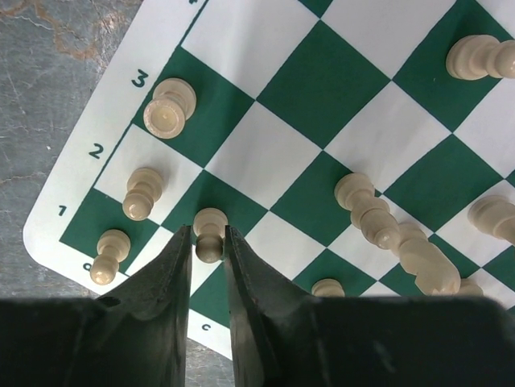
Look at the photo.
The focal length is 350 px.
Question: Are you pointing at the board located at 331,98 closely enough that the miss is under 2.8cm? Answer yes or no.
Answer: No.

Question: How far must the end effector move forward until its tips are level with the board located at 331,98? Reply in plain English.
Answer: Around 3.7cm forward.

